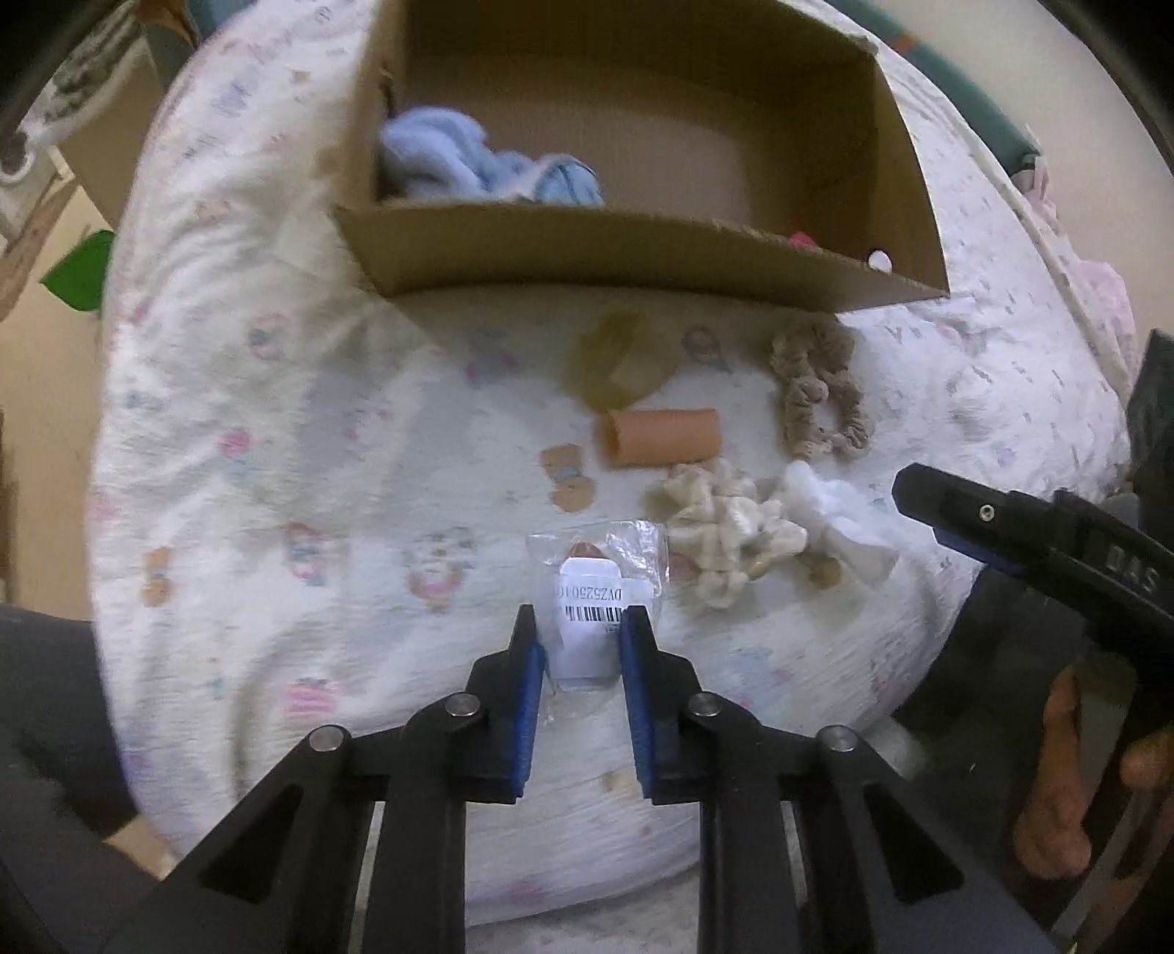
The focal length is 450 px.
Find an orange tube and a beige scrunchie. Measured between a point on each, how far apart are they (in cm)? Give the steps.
Orange tube: at (664, 436), depth: about 18.8 cm
Beige scrunchie: at (819, 396), depth: about 19.8 cm
Offset across the image: about 8.6 cm
Depth offset = 19.8 - 18.8 = 1.0 cm
Straight-line distance = sqrt(offset across the image^2 + depth offset^2) = sqrt(8.6^2 + 1.0^2) = 8.7 cm
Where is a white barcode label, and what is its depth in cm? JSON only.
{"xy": [596, 587], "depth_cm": 12.4}
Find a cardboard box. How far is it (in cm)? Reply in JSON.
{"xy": [646, 249], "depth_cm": 15.0}
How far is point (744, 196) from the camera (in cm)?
22.6
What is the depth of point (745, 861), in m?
0.043
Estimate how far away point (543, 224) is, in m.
0.124
